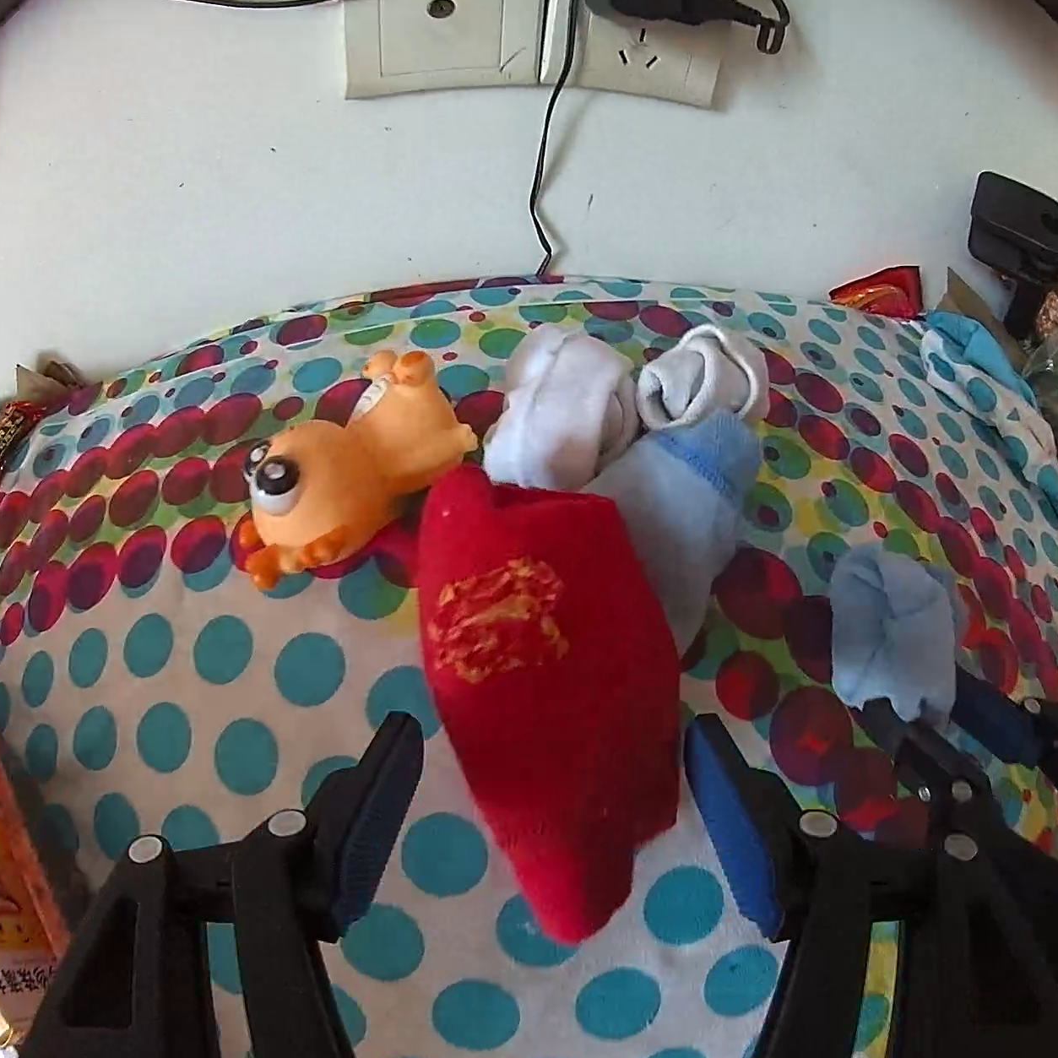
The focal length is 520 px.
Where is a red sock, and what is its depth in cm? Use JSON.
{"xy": [548, 643], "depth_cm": 10.5}
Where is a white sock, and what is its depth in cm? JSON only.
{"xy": [571, 415], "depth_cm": 14.7}
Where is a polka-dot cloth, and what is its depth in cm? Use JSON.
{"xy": [177, 700], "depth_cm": 13.6}
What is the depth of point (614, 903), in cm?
9.4
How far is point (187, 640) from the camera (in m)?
0.145
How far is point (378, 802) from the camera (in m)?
0.084
